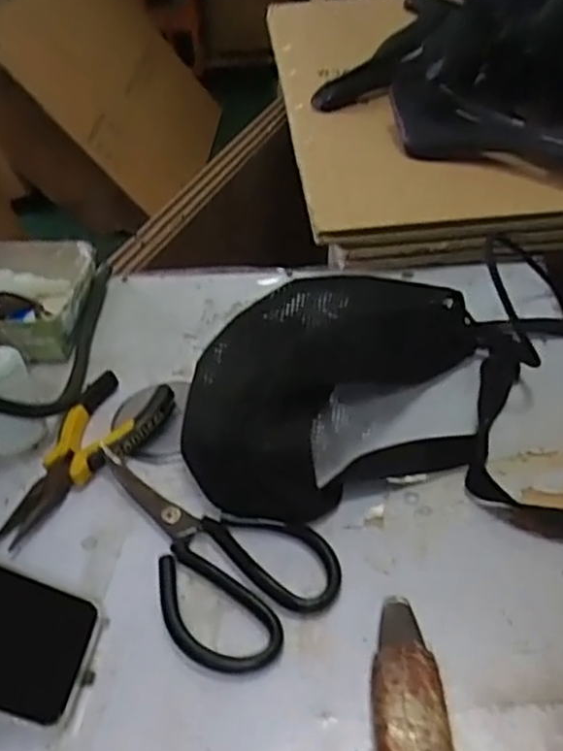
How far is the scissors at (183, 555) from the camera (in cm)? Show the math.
Edge pixels: (108, 468), (337, 558)
Actual size parallel to the image plane ≈ 15.5 cm
Size in the image = √((337 - 108)² + (558 - 468)²) = 246 px
Focal length ≈ 710 px
Depth = focal length · actual size / size in the image = 710 · 15.5 / 246 = 44.7 cm
